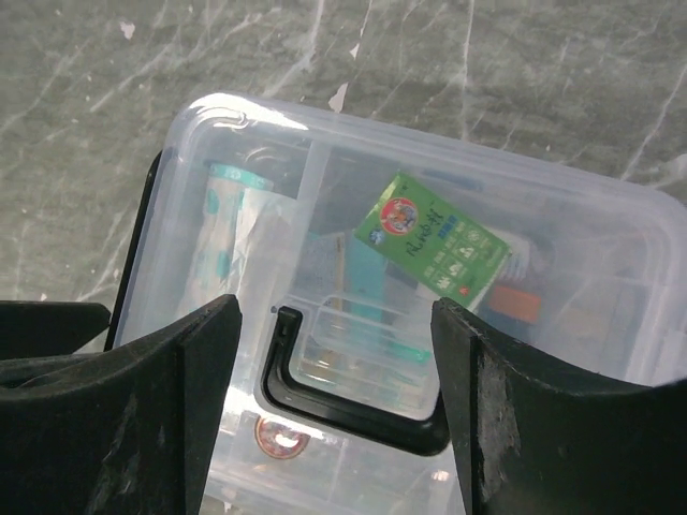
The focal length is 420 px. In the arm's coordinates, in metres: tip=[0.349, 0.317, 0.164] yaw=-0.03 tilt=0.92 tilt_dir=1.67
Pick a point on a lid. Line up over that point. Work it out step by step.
Lid: pixel (268, 187)
Where the gripper would land: (353, 297)
Gap right in the image ≈ -0.036 m
Gap up in the image ≈ 0.046 m
Image right, in the arm's axes = (cos(yaw), sin(yaw)) = (cos(-0.03), sin(-0.03)) = (1.000, -0.030)
Image up, in the arm's axes = (-sin(yaw), cos(yaw)) = (0.030, 1.000)
Move = gap right × image right + gap up × image up = -0.036 × (1.000, -0.030) + 0.046 × (0.030, 1.000) = (-0.035, 0.047) m
Target = tip + move = (0.349, 0.317) + (-0.035, 0.047) = (0.314, 0.364) m
Length of the move = √((-0.035)² + 0.047²) = 0.059 m
Lined up before moving (within 0.02 m)? 0.059 ≥ 0.02, so no
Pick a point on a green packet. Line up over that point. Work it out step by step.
Green packet: pixel (413, 227)
Where the gripper would land: (353, 297)
Gap right in the image ≈ 0.024 m
Gap up in the image ≈ 0.028 m
Image right, in the arm's axes = (cos(yaw), sin(yaw)) = (cos(-0.03), sin(-0.03)) = (1.000, -0.030)
Image up, in the arm's axes = (-sin(yaw), cos(yaw)) = (0.030, 1.000)
Move = gap right × image right + gap up × image up = 0.024 × (1.000, -0.030) + 0.028 × (0.030, 1.000) = (0.025, 0.027) m
Target = tip + move = (0.349, 0.317) + (0.025, 0.027) = (0.374, 0.344) m
Length of the move = √(0.025² + 0.027²) = 0.037 m
Lined up before moving (within 0.02 m)? 0.037 ≥ 0.02, so no
